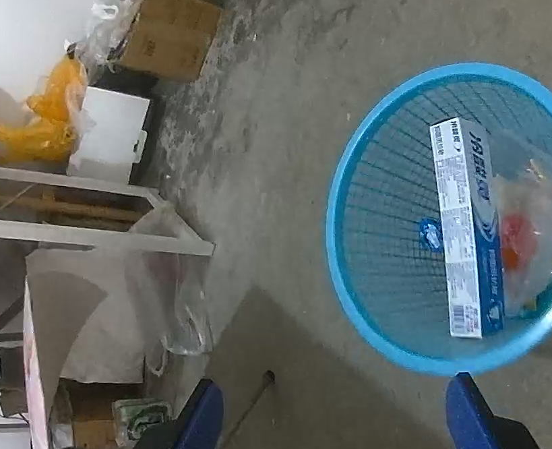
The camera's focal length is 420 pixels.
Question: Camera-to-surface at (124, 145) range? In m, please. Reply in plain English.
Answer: 1.55 m.

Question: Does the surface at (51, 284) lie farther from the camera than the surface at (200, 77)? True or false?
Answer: false

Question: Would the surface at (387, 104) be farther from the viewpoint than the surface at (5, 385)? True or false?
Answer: false

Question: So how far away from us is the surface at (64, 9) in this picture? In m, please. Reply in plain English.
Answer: Looks like 1.66 m.

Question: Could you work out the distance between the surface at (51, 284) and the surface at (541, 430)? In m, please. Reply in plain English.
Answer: ~0.74 m

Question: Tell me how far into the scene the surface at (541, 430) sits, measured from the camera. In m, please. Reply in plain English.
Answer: That's 0.36 m.

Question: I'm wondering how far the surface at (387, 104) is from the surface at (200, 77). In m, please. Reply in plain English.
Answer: Somewhere around 1.10 m.

